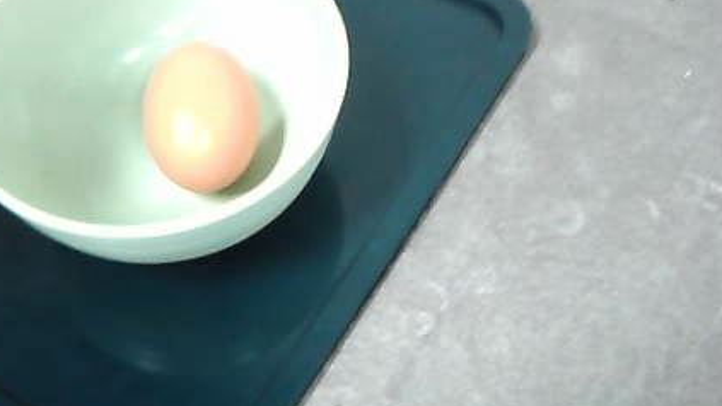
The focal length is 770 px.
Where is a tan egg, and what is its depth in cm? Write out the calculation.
Position in the image: (203, 115)
Edges: (202, 41), (202, 191)
Size in pixels = 191 − 41 = 150 px
Physical size ≈ 5.5 cm
Depth = focal length × physical size / size in pixels = 770 × 5.5 / 150 = 28.2 cm
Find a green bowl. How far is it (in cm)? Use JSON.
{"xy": [55, 91], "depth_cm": 29.6}
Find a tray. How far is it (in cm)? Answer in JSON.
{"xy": [243, 338], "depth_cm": 27.9}
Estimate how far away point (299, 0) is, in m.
0.272
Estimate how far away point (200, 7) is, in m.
0.298
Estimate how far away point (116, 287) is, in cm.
29.1
